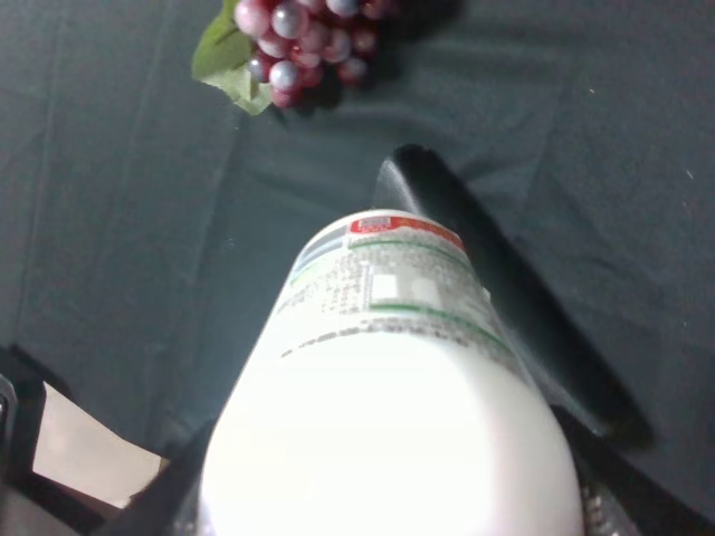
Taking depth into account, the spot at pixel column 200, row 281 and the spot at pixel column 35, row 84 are 222 millimetres apart.
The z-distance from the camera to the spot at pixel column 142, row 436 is 498 millimetres.
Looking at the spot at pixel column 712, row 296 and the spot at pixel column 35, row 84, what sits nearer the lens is the spot at pixel column 712, row 296.
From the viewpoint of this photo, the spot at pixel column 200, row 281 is 463 millimetres away.
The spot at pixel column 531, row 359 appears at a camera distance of 335 millimetres.
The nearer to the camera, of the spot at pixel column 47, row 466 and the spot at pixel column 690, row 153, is the spot at pixel column 690, row 153.
